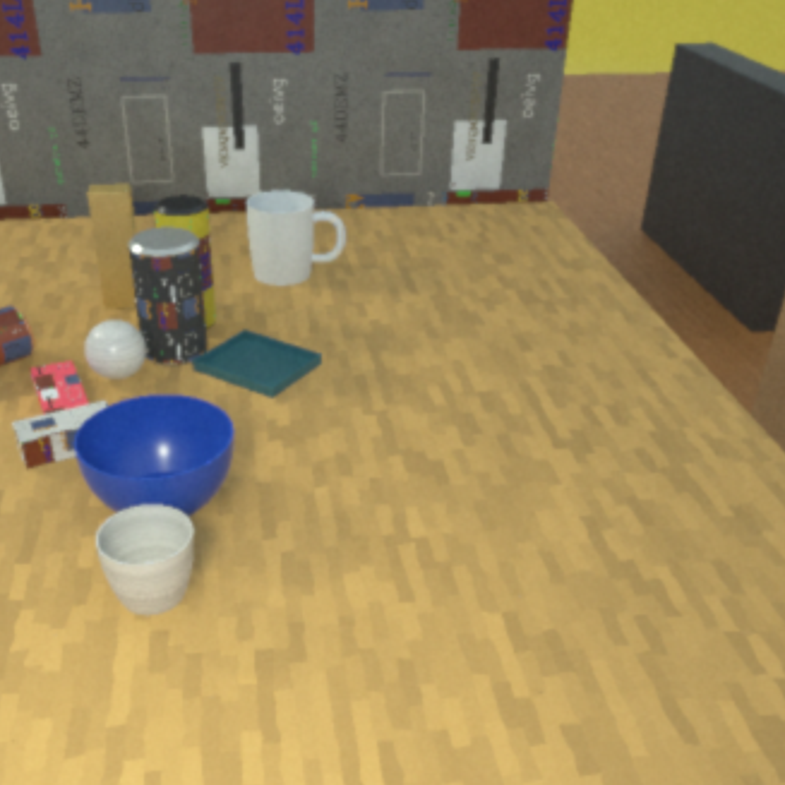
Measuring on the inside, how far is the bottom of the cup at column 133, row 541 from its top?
~4.8 cm
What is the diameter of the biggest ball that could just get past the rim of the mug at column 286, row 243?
~7.3 cm
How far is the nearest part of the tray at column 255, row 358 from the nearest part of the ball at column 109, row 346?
~4.5 cm
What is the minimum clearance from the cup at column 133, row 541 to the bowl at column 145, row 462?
~2.0 cm
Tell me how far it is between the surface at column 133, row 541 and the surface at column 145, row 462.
~12.6 cm
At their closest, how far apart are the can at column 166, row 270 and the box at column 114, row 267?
~8.6 cm
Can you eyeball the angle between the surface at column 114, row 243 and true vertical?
~0 degrees
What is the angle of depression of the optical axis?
~30 degrees
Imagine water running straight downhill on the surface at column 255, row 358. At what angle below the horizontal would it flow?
~0 degrees
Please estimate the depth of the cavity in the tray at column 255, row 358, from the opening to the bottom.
~0.9 cm
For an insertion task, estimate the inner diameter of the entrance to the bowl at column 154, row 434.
~11.6 cm
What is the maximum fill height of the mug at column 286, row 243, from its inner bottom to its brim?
~8.0 cm
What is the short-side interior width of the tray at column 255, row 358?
~7.8 cm
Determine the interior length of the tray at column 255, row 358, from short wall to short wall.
~9.3 cm
